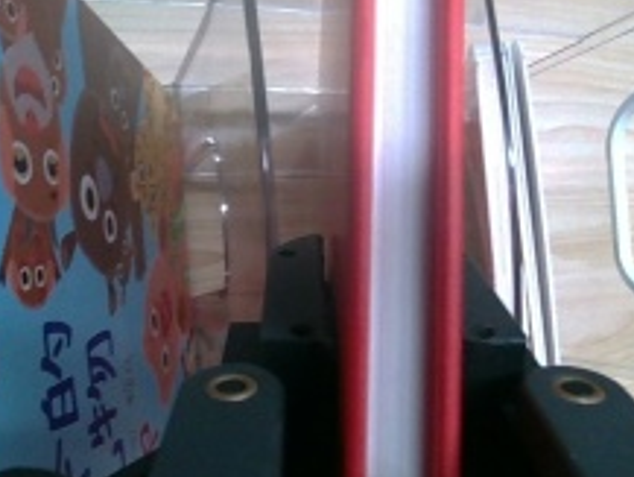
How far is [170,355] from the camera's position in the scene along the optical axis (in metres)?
0.236

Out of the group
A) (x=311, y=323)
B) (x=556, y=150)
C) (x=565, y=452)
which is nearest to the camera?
(x=565, y=452)

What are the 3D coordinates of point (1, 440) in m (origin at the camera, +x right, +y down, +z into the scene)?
(-0.057, 0.036, 0.110)

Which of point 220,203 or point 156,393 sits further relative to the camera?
point 220,203

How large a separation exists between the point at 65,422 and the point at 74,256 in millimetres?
40

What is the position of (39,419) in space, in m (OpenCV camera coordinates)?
(-0.057, 0.037, 0.126)

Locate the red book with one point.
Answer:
(398,282)

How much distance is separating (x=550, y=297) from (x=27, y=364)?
156 mm

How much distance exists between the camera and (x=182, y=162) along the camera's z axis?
0.932 feet

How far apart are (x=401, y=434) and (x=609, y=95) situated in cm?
37.8

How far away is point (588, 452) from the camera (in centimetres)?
6.3

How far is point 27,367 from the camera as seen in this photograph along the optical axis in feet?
0.401

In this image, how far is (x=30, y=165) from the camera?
133 mm

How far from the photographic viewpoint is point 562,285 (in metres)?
0.366

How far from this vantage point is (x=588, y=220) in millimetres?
377

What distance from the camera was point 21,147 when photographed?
0.129m

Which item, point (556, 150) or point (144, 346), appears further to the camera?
point (556, 150)
